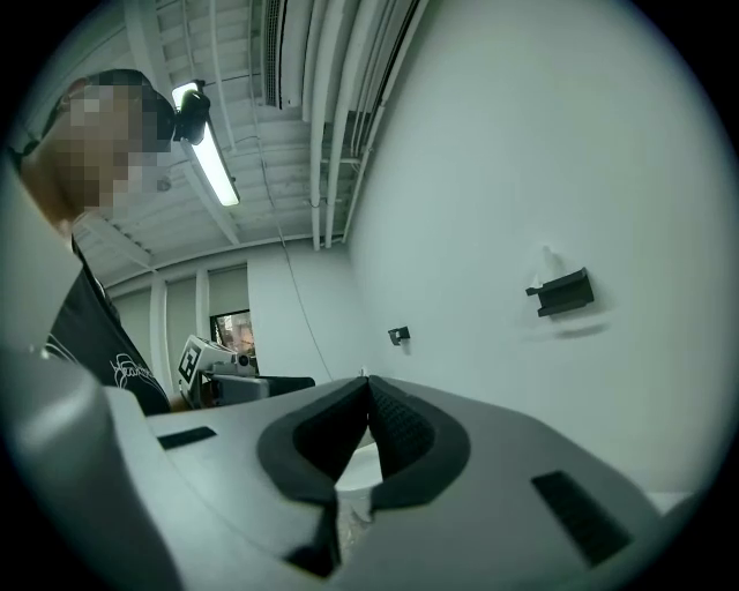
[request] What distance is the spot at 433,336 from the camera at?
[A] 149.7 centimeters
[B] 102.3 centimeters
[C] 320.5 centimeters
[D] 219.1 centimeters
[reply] [B]
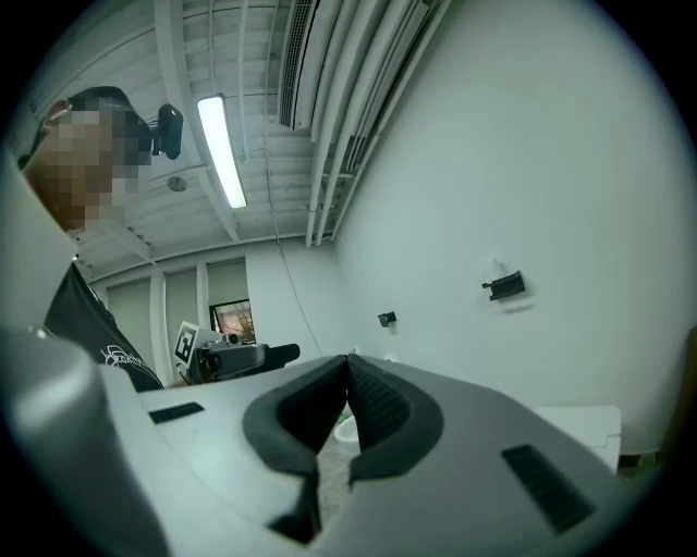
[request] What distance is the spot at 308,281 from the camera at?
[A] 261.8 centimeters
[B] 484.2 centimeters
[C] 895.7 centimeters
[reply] [A]
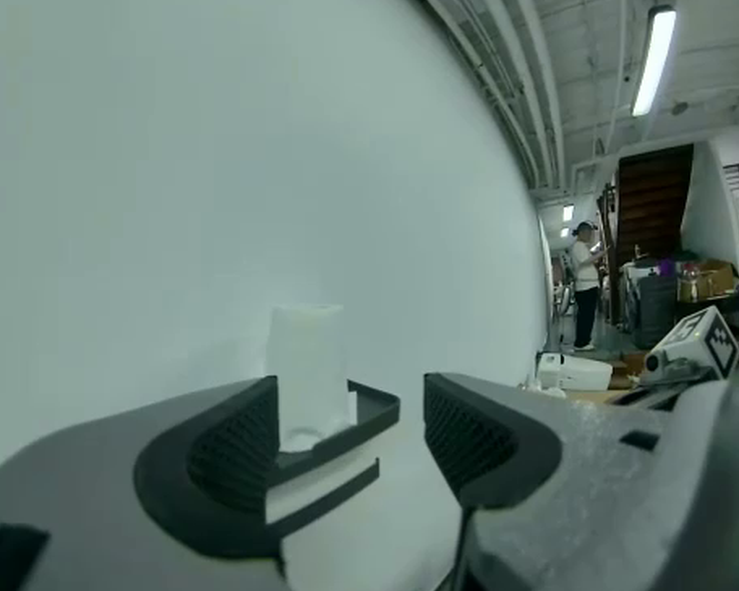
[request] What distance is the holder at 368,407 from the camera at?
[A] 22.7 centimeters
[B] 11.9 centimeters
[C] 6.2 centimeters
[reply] [A]
